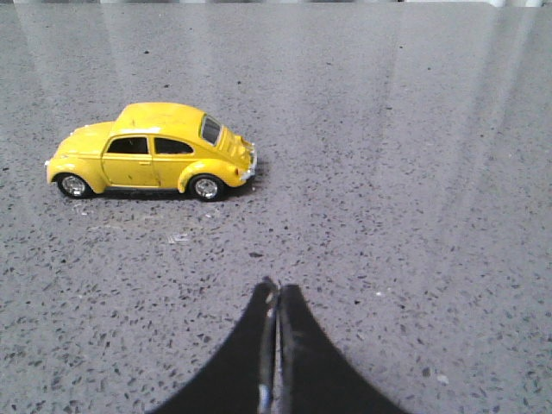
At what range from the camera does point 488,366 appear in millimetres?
151

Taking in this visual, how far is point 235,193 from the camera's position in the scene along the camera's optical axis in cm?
23.4

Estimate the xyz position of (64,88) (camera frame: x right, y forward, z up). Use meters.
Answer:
(-0.177, 0.351, 0.090)

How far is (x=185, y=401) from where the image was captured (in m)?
0.063

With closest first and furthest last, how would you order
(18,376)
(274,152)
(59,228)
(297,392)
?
(297,392) → (18,376) → (59,228) → (274,152)

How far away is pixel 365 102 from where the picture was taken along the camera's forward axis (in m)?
0.330

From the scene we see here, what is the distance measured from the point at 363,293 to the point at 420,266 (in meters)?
0.032

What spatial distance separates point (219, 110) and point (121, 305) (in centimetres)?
18.4

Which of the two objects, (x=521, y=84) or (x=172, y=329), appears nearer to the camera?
(x=172, y=329)

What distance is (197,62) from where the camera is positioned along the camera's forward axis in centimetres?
40.2

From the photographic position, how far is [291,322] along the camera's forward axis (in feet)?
0.296

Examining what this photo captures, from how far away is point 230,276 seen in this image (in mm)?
185

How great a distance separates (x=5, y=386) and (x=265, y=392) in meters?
0.125

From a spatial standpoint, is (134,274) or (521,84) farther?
(521,84)

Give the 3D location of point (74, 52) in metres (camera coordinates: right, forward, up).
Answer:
(-0.204, 0.425, 0.145)

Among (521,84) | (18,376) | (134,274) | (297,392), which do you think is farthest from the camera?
(521,84)

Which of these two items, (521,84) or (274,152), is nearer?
(274,152)

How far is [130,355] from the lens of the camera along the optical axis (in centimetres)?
15.5

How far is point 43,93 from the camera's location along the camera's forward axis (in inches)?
13.49

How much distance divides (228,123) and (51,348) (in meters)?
0.188

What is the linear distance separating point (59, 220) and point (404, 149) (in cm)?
20.4

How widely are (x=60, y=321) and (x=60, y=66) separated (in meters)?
0.303

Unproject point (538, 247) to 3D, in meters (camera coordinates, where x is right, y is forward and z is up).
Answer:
(0.121, 0.199, -0.023)
